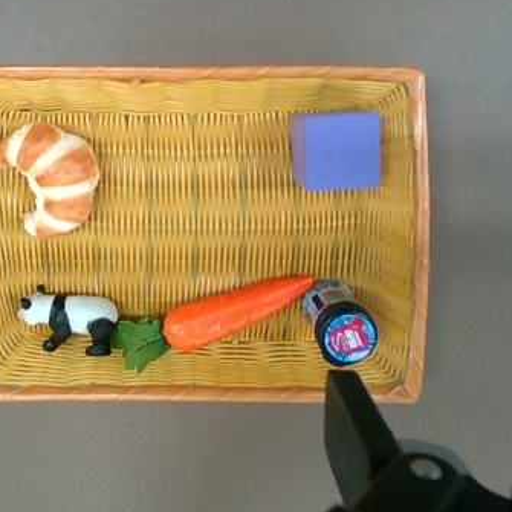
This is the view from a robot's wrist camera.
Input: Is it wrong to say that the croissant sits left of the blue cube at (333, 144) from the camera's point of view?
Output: No
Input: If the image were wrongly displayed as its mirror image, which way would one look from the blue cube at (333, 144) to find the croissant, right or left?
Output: Right
